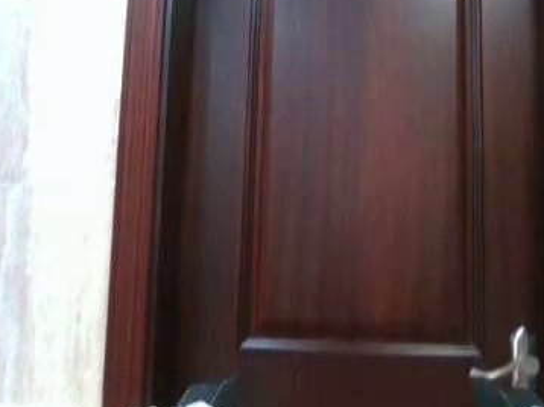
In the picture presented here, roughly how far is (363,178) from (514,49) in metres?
0.343

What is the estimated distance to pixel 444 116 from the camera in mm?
915

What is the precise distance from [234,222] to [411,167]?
0.345m

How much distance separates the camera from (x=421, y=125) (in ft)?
3.025

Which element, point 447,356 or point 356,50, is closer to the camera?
point 447,356

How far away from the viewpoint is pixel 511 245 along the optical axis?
33.92 inches

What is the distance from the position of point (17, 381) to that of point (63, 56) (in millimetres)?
444

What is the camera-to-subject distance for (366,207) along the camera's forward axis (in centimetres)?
92.3

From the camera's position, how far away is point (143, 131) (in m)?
0.922

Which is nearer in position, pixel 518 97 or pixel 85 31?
pixel 518 97

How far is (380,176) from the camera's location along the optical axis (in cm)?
92.6

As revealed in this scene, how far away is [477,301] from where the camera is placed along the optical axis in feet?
2.829

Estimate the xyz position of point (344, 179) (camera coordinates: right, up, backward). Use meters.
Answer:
(0.140, 0.033, -0.937)

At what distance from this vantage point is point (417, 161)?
0.916m

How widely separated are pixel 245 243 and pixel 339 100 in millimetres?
275

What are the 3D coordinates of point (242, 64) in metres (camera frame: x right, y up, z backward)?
(-0.054, 0.204, -0.999)

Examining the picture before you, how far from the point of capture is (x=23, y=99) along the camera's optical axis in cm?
97.6

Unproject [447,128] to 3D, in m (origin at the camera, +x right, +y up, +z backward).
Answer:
(0.335, 0.107, -0.911)

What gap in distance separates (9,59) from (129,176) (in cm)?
29.7

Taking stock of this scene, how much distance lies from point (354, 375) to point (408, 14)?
0.531m
